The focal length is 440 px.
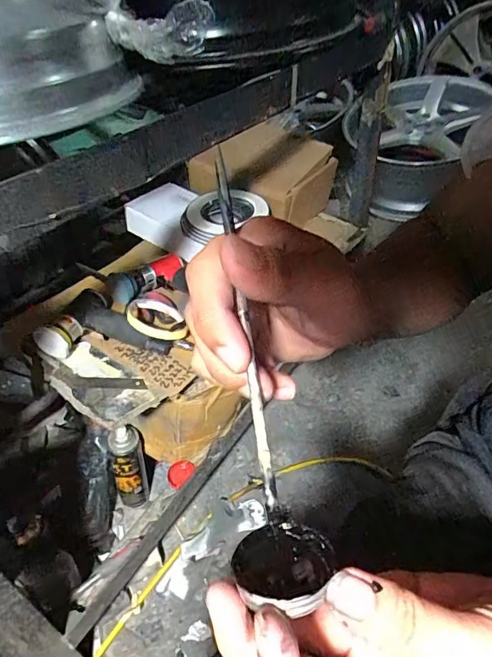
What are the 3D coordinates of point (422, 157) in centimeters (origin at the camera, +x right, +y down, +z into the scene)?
(57.2, -55.4, 143.5)

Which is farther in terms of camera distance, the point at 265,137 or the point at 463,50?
the point at 463,50

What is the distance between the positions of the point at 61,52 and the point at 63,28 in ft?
0.07

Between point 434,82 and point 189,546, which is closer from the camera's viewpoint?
point 189,546

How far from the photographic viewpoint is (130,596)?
690 millimetres

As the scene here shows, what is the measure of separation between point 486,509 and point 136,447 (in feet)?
1.71

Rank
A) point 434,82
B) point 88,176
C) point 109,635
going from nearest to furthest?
point 88,176
point 109,635
point 434,82

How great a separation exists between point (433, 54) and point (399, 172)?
554 mm

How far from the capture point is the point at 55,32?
0.43 metres

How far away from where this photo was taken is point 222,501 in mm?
793

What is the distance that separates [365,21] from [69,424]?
0.93 metres

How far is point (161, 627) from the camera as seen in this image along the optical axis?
66.7 centimetres

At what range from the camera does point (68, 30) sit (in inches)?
17.07

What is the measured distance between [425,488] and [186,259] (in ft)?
1.69

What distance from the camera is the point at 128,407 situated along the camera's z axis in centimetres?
55.3

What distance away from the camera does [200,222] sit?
719 mm

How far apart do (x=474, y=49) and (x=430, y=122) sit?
0.39 m

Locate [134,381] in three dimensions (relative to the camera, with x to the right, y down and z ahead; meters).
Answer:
(-0.146, 0.070, 0.582)

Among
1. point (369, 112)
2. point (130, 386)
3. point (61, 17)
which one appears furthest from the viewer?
point (369, 112)

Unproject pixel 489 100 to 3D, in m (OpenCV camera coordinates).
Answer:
(0.860, -0.806, 1.570)

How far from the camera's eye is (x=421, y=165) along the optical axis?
1421 mm

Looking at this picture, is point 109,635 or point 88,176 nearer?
point 88,176

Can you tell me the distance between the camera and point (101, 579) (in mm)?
616
